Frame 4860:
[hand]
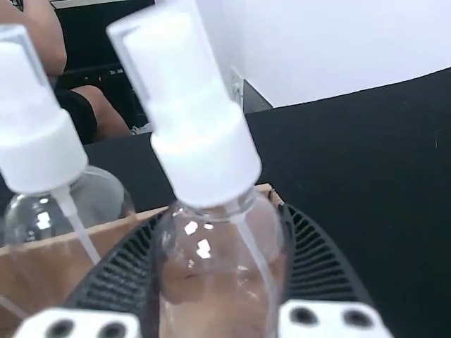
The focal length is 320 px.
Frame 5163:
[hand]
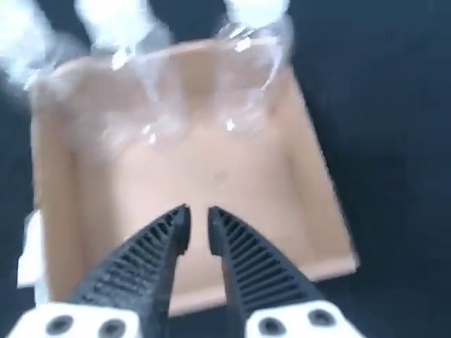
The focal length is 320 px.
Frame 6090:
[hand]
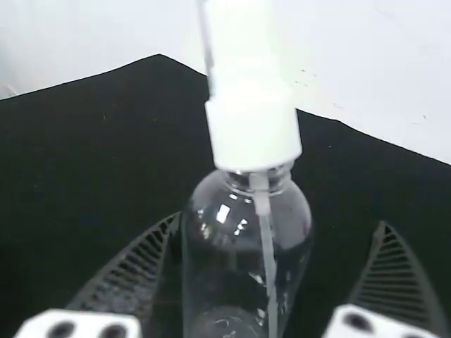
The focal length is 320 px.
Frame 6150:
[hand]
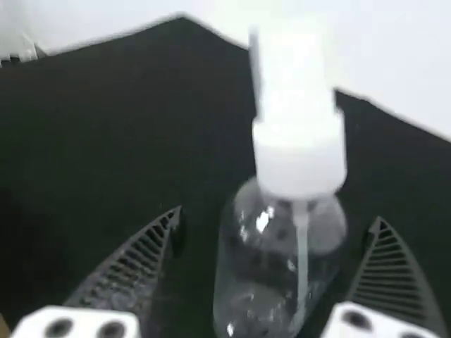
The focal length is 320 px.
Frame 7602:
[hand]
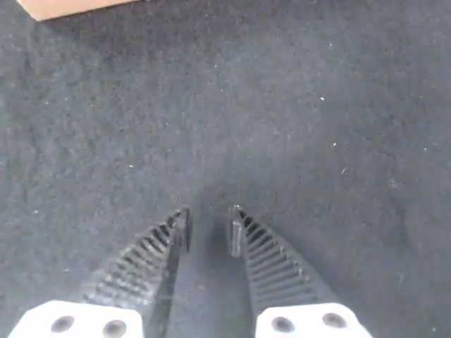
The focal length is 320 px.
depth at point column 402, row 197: 6.1 inches
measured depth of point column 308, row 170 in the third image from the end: 10.8 inches
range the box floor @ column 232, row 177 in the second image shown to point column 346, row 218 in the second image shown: 3.3 inches
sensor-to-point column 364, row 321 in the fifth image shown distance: 5.9 inches
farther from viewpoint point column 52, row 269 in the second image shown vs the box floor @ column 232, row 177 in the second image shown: the box floor @ column 232, row 177 in the second image shown
